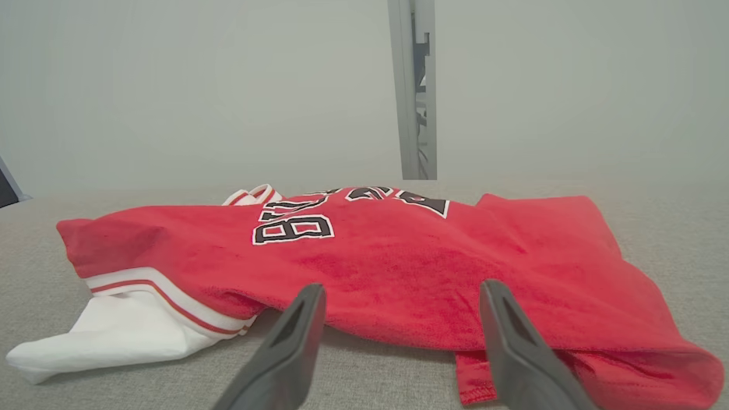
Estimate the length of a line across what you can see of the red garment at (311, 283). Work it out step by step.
Physical size ≈ 37.3 cm
Edge pixels: (74, 265), (668, 311)
Size in pixels = √((668 − 74)² + (311 − 265)²) = 596 px
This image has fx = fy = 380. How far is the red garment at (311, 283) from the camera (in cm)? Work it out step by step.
Depth = focal length × physical size / size in pixels = 380 × 37.3 / 596 = 23.8 cm
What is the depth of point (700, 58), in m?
0.567
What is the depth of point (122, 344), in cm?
21.9
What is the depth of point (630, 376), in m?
0.172
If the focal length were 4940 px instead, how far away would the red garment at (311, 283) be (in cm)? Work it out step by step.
Depth = focal length × physical size / size in pixels = 4940 × 37.3 / 596 = 309.2 cm
